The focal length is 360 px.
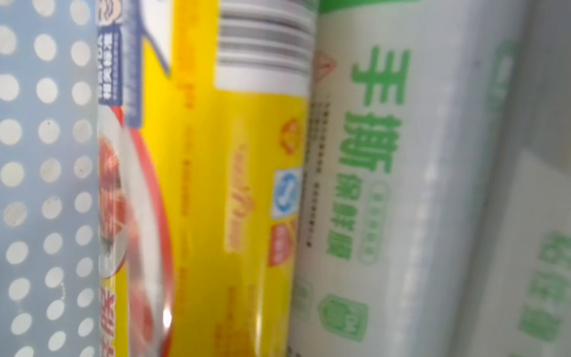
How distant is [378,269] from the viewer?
0.300 ft

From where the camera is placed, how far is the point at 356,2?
8.7 centimetres

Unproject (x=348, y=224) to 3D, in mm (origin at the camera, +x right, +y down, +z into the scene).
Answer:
(14, 11, 92)

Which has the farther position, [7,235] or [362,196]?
[7,235]

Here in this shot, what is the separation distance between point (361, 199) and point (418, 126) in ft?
0.06

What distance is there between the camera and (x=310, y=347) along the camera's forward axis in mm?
98

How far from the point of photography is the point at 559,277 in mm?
80

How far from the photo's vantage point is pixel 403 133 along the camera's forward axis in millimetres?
87

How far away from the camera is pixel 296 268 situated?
9.9 centimetres

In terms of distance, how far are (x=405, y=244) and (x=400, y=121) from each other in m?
0.03

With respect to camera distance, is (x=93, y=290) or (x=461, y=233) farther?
(x=93, y=290)

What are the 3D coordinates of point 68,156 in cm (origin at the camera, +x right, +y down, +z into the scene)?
(-9.4, -0.9, 14.0)

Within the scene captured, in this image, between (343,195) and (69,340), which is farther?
(69,340)

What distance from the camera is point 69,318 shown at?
0.15 m

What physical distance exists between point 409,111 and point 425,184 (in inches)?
0.59

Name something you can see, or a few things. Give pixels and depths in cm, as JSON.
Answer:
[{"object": "yellow roll", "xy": [229, 256], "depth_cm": 7.4}, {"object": "light blue basket", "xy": [29, 117], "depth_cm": 12.4}]

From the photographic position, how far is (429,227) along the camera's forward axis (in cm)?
8.9
